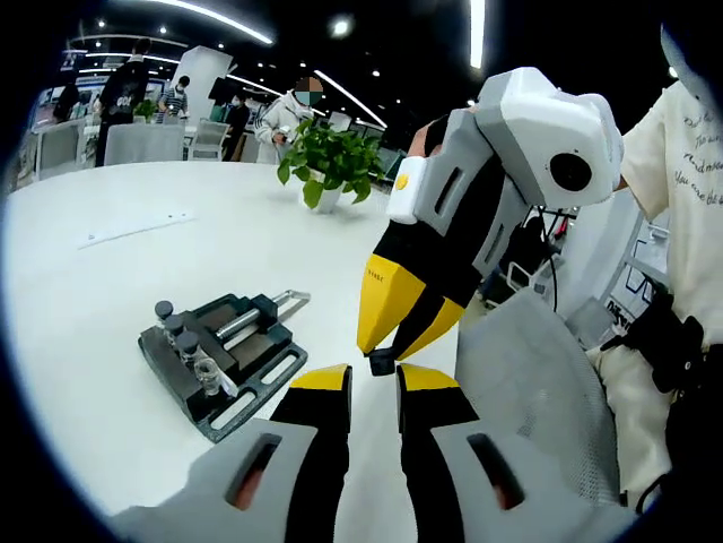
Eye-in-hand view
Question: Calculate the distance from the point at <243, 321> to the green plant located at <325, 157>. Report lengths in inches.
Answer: 23

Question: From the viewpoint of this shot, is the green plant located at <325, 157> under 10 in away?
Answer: no

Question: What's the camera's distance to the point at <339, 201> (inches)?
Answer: 40

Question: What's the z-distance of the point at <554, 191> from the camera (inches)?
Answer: 4

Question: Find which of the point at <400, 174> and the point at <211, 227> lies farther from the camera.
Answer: point at <211, 227>

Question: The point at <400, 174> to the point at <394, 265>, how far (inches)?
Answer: 2

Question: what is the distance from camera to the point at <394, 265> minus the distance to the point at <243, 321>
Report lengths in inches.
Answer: -4

